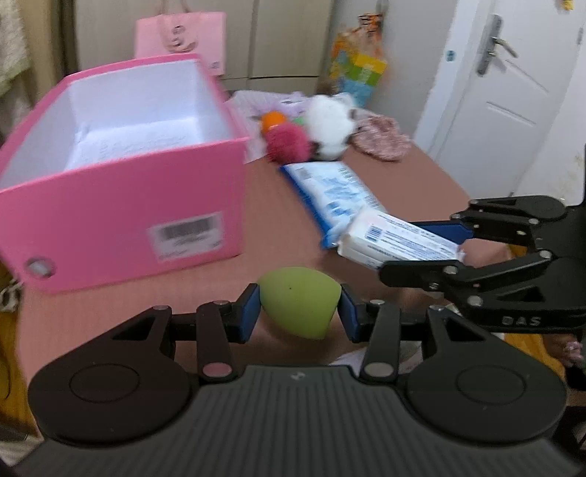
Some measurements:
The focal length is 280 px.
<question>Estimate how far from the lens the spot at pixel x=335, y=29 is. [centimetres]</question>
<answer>Estimated at 95.1 cm.</answer>
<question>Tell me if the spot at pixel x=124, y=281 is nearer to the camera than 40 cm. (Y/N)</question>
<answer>Y</answer>
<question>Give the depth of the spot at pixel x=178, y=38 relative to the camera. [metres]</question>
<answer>0.687 m from the camera.</answer>
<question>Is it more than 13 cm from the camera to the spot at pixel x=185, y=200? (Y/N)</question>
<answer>Y</answer>
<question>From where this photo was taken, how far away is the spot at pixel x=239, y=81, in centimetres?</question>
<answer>The spot at pixel x=239, y=81 sits about 101.3 cm away.</answer>
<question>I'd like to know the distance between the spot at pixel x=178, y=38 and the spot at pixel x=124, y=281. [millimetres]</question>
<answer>Around 895 mm, point to point.</answer>
